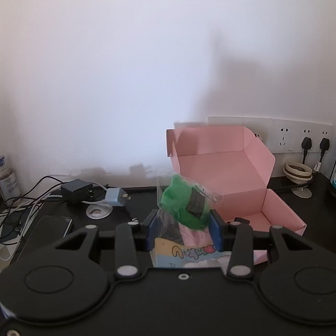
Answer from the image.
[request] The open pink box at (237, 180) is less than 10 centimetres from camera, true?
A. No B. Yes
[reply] A
